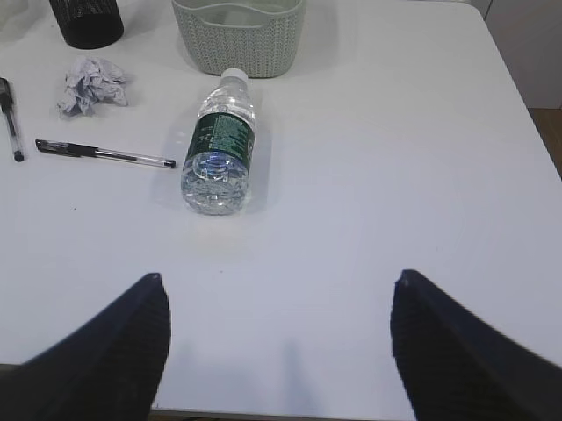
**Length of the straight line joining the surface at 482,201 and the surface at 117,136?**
38.6 cm

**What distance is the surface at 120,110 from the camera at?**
50.0 cm

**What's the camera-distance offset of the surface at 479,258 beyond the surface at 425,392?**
28.7 cm

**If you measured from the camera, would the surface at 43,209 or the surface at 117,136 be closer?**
The surface at 43,209

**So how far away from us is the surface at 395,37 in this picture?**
60.5 cm

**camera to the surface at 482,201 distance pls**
42.4 cm

